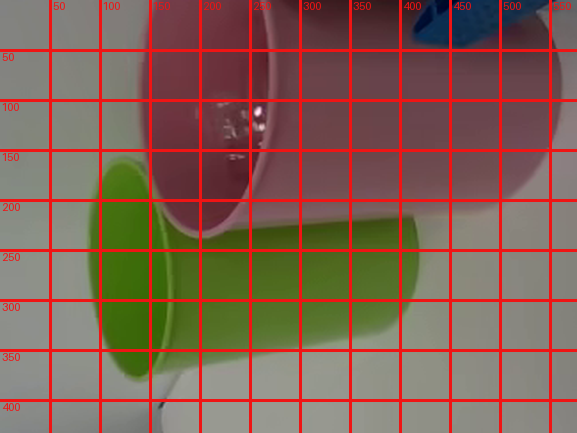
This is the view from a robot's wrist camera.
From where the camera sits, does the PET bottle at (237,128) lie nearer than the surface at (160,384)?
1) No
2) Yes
2
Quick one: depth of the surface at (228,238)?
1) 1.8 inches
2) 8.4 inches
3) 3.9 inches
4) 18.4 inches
4
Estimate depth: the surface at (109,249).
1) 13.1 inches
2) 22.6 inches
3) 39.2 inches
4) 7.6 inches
2
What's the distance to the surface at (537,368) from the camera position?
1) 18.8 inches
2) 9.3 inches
1
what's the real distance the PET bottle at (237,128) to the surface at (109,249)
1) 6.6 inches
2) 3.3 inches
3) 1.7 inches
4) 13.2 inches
1
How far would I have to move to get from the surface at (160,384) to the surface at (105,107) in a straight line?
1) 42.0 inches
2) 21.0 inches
2
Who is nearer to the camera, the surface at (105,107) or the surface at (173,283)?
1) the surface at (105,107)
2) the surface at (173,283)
2
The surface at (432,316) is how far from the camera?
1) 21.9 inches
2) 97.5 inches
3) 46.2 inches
1
